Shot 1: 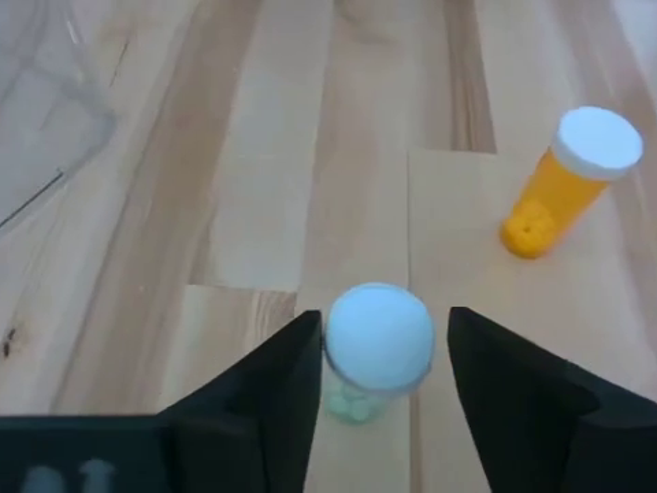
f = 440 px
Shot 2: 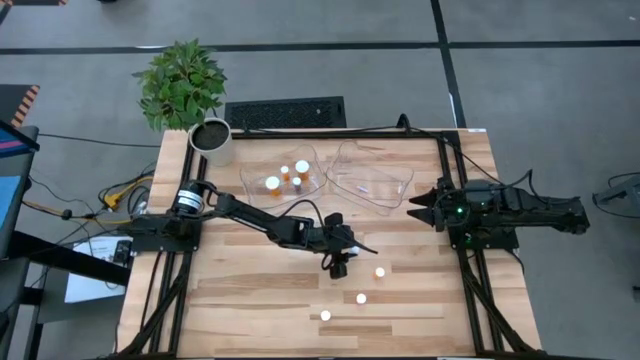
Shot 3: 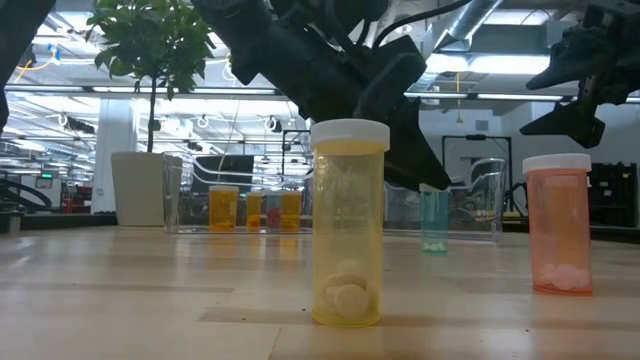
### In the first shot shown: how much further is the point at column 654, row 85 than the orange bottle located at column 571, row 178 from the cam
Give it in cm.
Approx. 10.1 centimeters.

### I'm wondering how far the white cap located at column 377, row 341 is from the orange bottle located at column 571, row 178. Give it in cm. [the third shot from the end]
Approx. 8.8 centimeters.

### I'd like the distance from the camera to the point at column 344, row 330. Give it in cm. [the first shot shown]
Approx. 10.4 centimeters.

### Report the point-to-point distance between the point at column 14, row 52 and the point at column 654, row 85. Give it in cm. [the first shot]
Approx. 35.4 centimeters.

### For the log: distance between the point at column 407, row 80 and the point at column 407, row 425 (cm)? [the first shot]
Approx. 17.7 centimeters.

